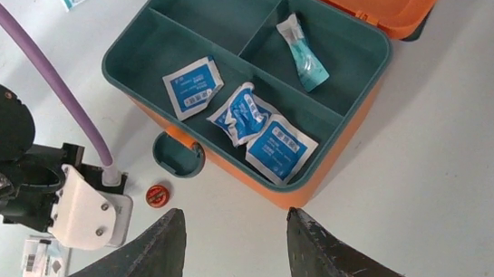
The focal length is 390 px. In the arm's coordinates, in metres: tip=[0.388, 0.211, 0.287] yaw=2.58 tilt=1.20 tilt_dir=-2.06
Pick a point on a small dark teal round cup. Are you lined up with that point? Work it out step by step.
Small dark teal round cup: at (178, 153)
Going straight down, the gripper lands at: (283, 266)
Error right in the image ≈ -0.079 m
Error up in the image ≈ 0.088 m
Image right, in the arm's axes = (cos(yaw), sin(yaw)) = (cos(2.58), sin(2.58)) = (-0.846, 0.533)
Image up, in the arm's axes = (-sin(yaw), cos(yaw)) = (-0.533, -0.846)
Move = error right × image right + error up × image up = -0.079 × (-0.846, 0.533) + 0.088 × (-0.533, -0.846) = (0.020, -0.117) m
Target = tip + move = (0.388, 0.211) + (0.020, -0.117) = (0.408, 0.094) m
Length of the move = √(0.020² + (-0.117)²) = 0.119 m
Lined up (within 0.02 m)? 0.119 ≥ 0.02, so no
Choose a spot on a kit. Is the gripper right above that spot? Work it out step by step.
Kit: at (303, 189)
Going straight down, the gripper lands at: (283, 266)
Error right in the image ≈ 0.025 m
Error up in the image ≈ 0.051 m
Image right, in the arm's axes = (cos(yaw), sin(yaw)) = (cos(2.58), sin(2.58)) = (-0.846, 0.533)
Image up, in the arm's axes = (-sin(yaw), cos(yaw)) = (-0.533, -0.846)
Move = error right × image right + error up × image up = 0.025 × (-0.846, 0.533) + 0.051 × (-0.533, -0.846) = (-0.048, -0.030) m
Target = tip + move = (0.388, 0.211) + (-0.048, -0.030) = (0.340, 0.181) m
Length of the move = √((-0.048)² + (-0.030)²) = 0.057 m
Lined up (within 0.02 m)? 0.057 ≥ 0.02, so no
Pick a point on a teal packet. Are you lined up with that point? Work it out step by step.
Teal packet: at (303, 52)
Going straight down, the gripper lands at: (283, 266)
Error right in the image ≈ 0.031 m
Error up in the image ≈ 0.170 m
Image right, in the arm's axes = (cos(yaw), sin(yaw)) = (cos(2.58), sin(2.58)) = (-0.846, 0.533)
Image up, in the arm's axes = (-sin(yaw), cos(yaw)) = (-0.533, -0.846)
Move = error right × image right + error up × image up = 0.031 × (-0.846, 0.533) + 0.170 × (-0.533, -0.846) = (-0.117, -0.127) m
Target = tip + move = (0.388, 0.211) + (-0.117, -0.127) = (0.271, 0.084) m
Length of the move = √((-0.117)² + (-0.127)²) = 0.173 m
Lined up (within 0.02 m)? 0.173 ≥ 0.02, so no
